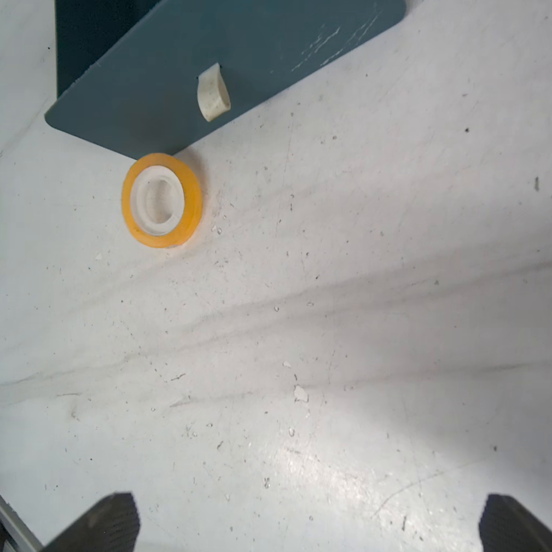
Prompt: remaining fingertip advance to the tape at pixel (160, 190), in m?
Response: 0.185m

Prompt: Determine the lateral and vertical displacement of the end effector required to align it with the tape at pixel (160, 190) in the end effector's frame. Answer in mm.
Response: 101mm left, 43mm up

